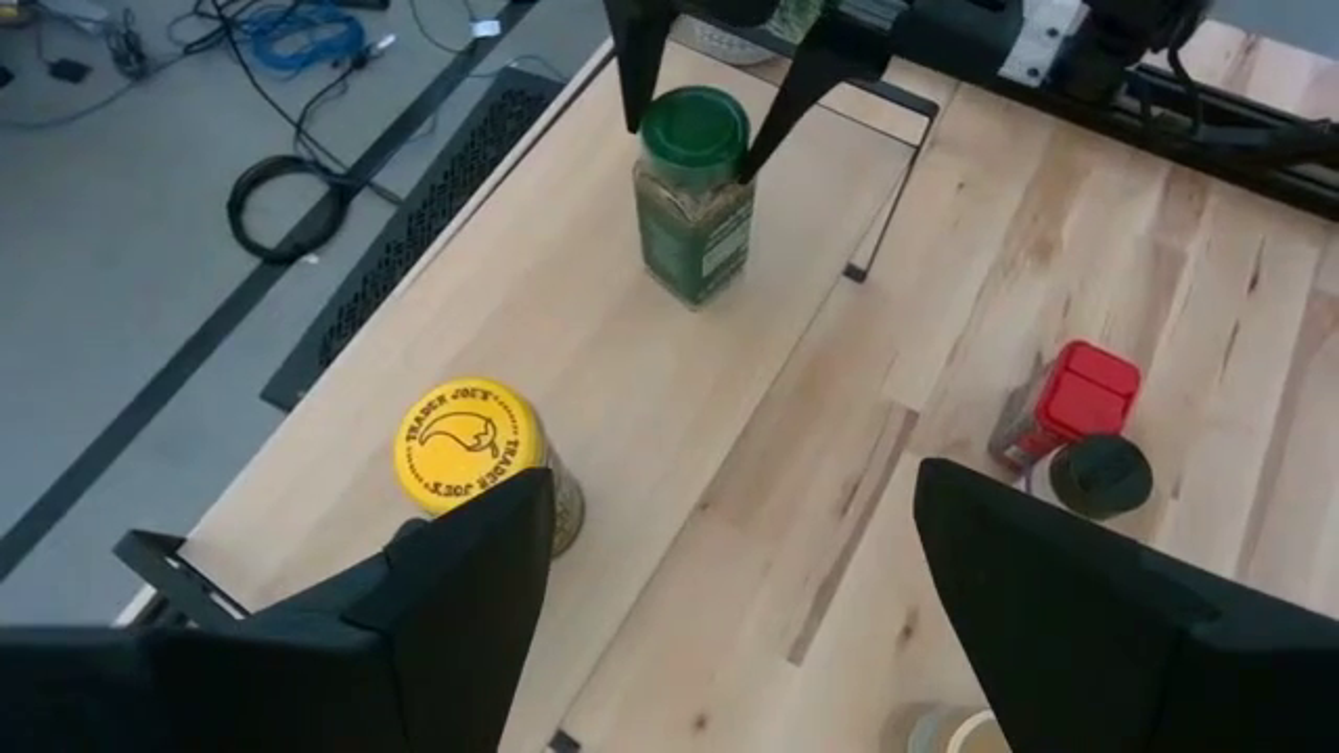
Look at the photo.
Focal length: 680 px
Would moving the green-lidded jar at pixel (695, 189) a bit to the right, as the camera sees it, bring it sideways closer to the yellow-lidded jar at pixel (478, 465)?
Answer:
No.
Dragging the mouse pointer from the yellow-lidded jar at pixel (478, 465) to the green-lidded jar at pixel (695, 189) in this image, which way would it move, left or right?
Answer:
Right.
